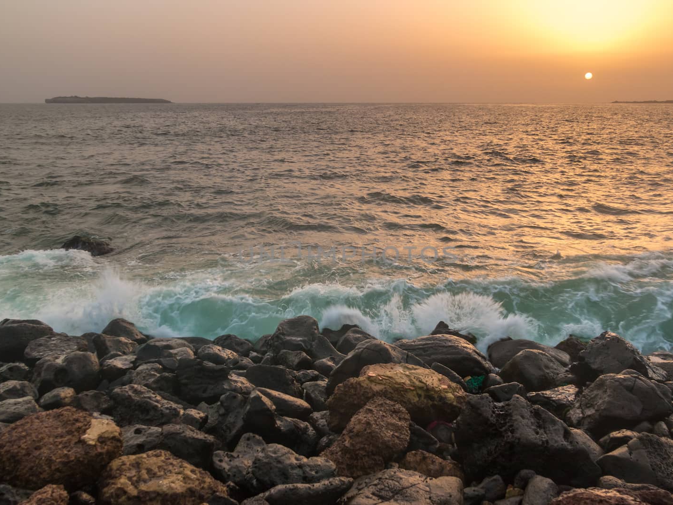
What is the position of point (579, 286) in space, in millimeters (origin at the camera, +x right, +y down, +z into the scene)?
(5052, 706, 9730)

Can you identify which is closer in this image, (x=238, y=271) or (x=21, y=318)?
(x=21, y=318)

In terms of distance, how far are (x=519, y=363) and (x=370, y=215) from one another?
10.2 meters

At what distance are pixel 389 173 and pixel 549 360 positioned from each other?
17654 mm

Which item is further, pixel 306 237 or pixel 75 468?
pixel 306 237

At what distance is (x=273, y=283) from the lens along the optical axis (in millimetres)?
10044

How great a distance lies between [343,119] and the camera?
69.4m

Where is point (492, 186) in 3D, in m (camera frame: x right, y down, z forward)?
(6.77, -2.86, 20.43)

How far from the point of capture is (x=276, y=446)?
3858 millimetres

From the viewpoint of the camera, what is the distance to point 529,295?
938 cm

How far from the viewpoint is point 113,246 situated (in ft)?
42.6

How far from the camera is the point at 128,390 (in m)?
4.61

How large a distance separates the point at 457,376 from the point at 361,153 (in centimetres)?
2611

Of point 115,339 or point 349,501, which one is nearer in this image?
point 349,501

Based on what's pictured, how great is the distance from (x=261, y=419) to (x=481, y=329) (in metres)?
5.22

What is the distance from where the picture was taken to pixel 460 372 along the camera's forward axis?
19.9ft

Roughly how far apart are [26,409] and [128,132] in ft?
156

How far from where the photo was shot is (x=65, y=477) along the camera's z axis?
3.37 meters

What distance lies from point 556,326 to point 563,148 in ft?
102

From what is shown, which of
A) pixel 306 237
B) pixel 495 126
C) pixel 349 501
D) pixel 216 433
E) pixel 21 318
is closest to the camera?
pixel 349 501

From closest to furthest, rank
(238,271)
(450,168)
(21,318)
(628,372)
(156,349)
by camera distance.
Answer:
1. (628,372)
2. (156,349)
3. (21,318)
4. (238,271)
5. (450,168)

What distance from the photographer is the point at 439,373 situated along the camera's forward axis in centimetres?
553

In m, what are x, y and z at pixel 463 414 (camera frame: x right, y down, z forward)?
(1.10, 1.40, 4.07)
